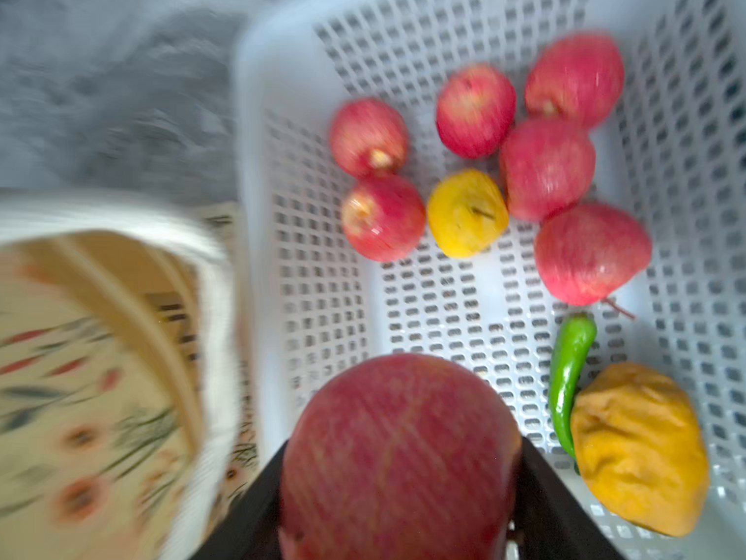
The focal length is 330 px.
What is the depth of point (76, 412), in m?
0.141
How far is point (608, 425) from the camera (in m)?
0.187
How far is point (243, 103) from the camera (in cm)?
20.0
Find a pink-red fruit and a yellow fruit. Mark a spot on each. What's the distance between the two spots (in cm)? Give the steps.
Pink-red fruit: at (367, 132), depth ≈ 22.9 cm
Yellow fruit: at (642, 460), depth ≈ 17.3 cm
Difference in the image plane ≈ 23.7 cm
Depth difference = 22.9 - 17.3 = 5.6 cm
Total distance = √(difference in the image plane² + depth difference²) = √(23.7² + 5.6²) = 24.4 cm
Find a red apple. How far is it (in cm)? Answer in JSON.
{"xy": [478, 94], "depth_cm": 21.3}
